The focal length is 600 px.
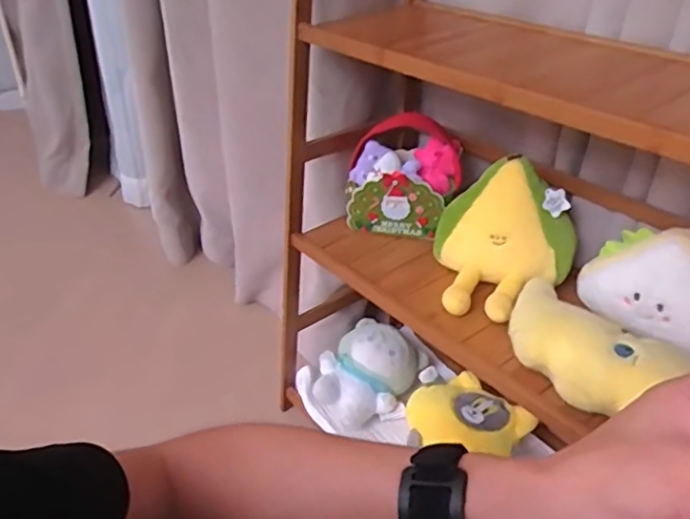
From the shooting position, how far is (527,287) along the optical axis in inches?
31.50

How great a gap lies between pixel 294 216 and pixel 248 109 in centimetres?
45.7

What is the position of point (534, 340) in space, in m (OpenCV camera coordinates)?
(0.221, 0.094, 0.701)

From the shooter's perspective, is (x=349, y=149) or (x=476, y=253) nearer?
(x=476, y=253)

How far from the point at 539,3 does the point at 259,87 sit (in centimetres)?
68.2

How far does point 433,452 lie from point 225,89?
3.694ft

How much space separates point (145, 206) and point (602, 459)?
5.990ft

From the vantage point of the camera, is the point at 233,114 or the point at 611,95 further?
the point at 233,114

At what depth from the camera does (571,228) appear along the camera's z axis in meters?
0.887

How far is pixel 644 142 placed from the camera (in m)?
0.527

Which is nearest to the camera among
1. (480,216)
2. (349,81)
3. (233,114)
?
(480,216)

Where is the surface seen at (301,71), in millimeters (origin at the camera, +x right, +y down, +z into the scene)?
(-65, -283, 902)

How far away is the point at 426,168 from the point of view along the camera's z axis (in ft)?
3.260

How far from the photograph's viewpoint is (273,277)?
140.6cm

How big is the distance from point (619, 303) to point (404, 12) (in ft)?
1.851

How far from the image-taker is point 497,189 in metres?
0.814

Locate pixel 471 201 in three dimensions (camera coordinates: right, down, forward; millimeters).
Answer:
(179, -82, 852)

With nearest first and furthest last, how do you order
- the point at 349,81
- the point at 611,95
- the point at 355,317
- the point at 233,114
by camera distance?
the point at 611,95 → the point at 349,81 → the point at 355,317 → the point at 233,114

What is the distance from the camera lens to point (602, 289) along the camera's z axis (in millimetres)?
799

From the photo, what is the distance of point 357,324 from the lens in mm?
1211

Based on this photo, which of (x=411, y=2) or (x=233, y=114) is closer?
(x=411, y=2)

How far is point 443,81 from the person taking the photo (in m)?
0.694

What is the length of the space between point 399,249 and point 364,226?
0.257ft
